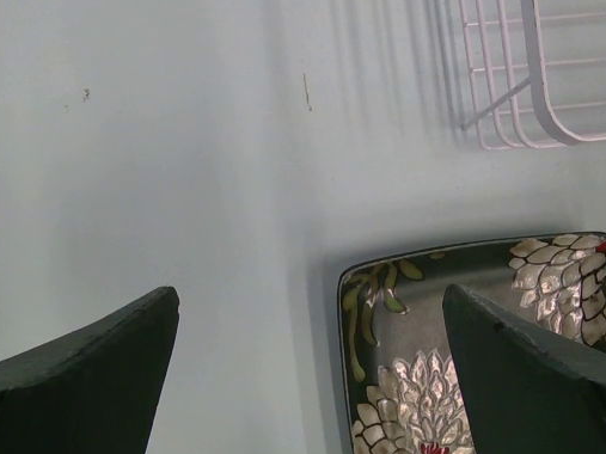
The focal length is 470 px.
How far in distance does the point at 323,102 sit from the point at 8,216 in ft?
0.693

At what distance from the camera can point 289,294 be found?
0.306 metres

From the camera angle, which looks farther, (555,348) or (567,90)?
(567,90)

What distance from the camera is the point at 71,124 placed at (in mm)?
297

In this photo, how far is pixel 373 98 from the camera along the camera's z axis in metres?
0.317

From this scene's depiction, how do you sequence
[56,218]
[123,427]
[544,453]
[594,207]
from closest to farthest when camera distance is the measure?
[544,453] < [123,427] < [56,218] < [594,207]

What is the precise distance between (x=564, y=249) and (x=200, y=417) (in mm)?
263

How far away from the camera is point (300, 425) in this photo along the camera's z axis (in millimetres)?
303

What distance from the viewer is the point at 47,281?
0.958ft

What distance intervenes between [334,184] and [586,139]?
149 mm

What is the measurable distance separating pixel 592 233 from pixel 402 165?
5.22 inches

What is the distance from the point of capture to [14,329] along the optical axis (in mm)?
289

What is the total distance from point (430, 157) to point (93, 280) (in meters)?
0.235

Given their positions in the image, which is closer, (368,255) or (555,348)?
(555,348)

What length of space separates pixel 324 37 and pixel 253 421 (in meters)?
0.258

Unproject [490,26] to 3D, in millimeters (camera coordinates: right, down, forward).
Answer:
(133, -141, 328)

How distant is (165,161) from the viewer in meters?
0.302

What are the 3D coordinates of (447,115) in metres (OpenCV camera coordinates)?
(0.100, -0.077, 0.322)

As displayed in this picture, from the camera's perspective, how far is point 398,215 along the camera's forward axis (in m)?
0.316

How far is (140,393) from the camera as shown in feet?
0.392

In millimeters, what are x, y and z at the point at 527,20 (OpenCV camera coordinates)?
(104, -95, 214)

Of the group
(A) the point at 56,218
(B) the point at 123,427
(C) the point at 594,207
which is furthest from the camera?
(C) the point at 594,207

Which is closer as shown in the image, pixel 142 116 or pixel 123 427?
pixel 123 427
